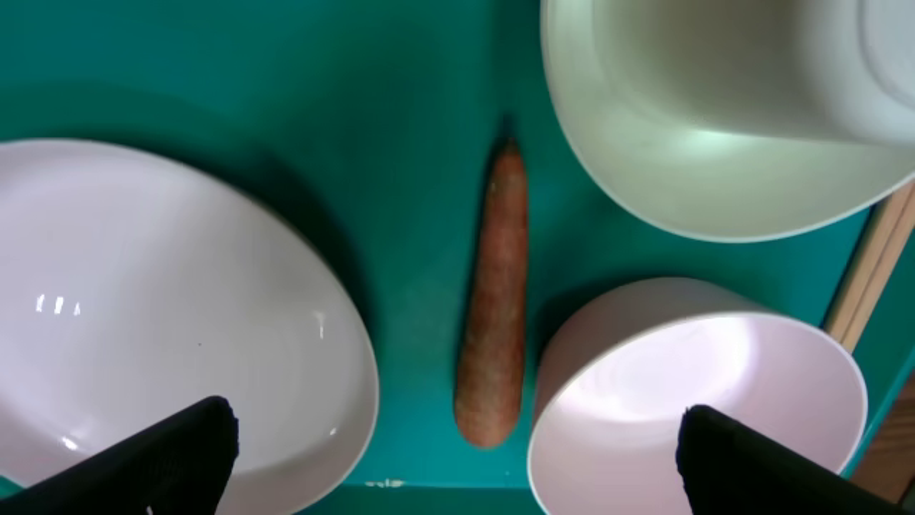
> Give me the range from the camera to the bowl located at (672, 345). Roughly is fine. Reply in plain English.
It's 0.20 m away.
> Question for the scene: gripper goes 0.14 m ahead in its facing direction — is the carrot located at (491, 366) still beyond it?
no
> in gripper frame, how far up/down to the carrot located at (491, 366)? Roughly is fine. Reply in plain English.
Move the gripper 0.04 m down.
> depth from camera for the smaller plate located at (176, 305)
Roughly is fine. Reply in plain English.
I'd say 0.19 m.
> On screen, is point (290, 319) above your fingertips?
Yes.
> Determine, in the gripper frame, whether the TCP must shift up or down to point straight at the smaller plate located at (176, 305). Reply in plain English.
You'd move down.
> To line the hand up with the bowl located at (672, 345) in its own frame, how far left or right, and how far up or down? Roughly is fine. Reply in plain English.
Move 0.09 m right and 0.05 m down.
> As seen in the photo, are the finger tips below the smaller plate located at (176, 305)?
Yes.
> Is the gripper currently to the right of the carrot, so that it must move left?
no
